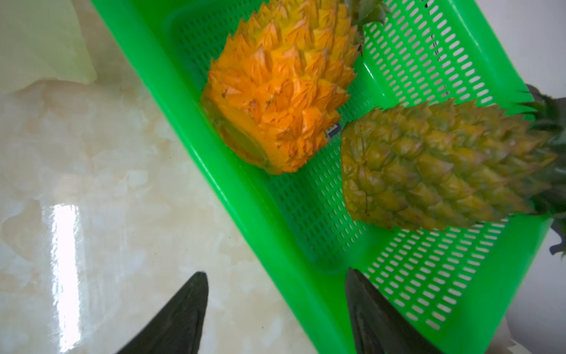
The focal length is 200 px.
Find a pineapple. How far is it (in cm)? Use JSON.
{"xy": [281, 74], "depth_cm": 12.3}
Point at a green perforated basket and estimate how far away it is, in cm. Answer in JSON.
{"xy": [449, 278], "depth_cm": 16.0}
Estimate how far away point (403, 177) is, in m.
0.155
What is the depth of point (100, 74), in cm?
17.9
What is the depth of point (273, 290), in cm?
19.0
